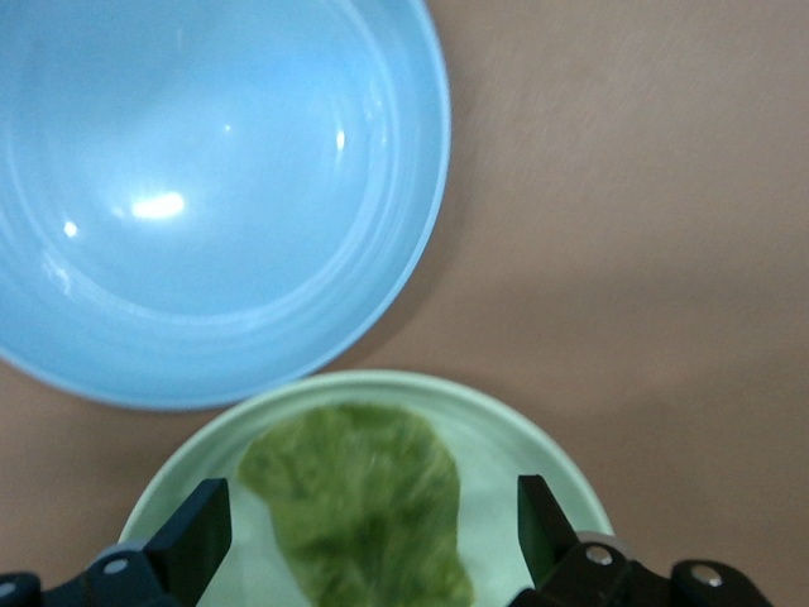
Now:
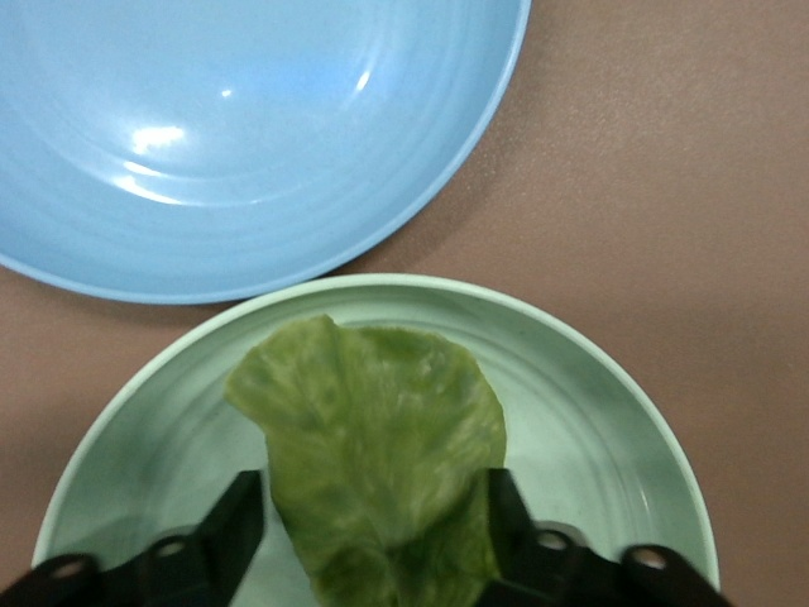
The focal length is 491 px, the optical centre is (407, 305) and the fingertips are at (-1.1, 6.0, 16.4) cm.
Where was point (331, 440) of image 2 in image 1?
[316, 504]
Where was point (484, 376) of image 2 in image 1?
[438, 436]
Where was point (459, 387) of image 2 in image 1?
[418, 448]
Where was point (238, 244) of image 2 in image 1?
[241, 349]
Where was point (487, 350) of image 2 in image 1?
[441, 416]
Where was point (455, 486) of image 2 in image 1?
[420, 524]
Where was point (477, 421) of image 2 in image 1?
[433, 473]
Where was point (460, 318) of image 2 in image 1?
[418, 395]
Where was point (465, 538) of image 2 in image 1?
[430, 563]
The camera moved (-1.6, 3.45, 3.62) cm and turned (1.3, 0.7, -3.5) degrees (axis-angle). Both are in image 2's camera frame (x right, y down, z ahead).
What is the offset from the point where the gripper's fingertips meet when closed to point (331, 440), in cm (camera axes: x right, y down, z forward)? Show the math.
Same point in image 1: (316, 504)
Lens distortion: small
Without the rotation = (316, 504) rotated by (-1.3, -0.7, 3.5) degrees = (296, 511)
Shift in y = 511 - 440 = 71 px
Pixels from centre = 511 - 305 = 206 px
Depth = (focal length · move down - pixels from centre · move ahead) / shift = (491 · 3.45 - 206 · 3.62) / 71 = (1693.95 - 745.72) / 71 = 948.23 / 71 = 13.4 cm
Right of the camera = (x - centre x) · depth / focal length = (331 - 407) · 13.4 / 491 = -2.1 cm
Down from the camera = (y - centre y) · depth / focal length = (440 - 305) · 13.4 / 491 = 3.7 cm
From the fingertips = (right, down, depth) - fingertips = (-2.1, 3.7, 13.4) - (-1.1, 6.0, 16.4) = (-1.0, -2.3, -3.0) cm
Between the fingers? no
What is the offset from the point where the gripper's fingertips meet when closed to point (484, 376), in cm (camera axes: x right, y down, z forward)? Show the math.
Same point in image 1: (438, 436)
Lens distortion: small
Without the rotation = (438, 436) rotated by (-1.3, -0.7, 3.5) degrees = (424, 449)
Shift in y = 449 - 376 = 73 px
Pixels from centre = 449 - 305 = 144 px
Depth = (focal length · move down - pixels from centre · move ahead) / shift = (491 · 3.45 - 144 · 3.62) / 73 = (1693.95 - 521.28) / 73 = 1172.67 / 73 = 16.1 cm
Right of the camera = (x - centre x) · depth / focal length = (484 - 407) · 16.1 / 491 = 2.5 cm
Down from the camera = (y - centre y) · depth / focal length = (376 - 305) · 16.1 / 491 = 2.3 cm
From the fingertips = (right, down, depth) - fingertips = (2.5, 2.3, 16.1) - (-1.1, 6.0, 16.4) = (3.6, -3.7, -0.3) cm
Between the fingers? no
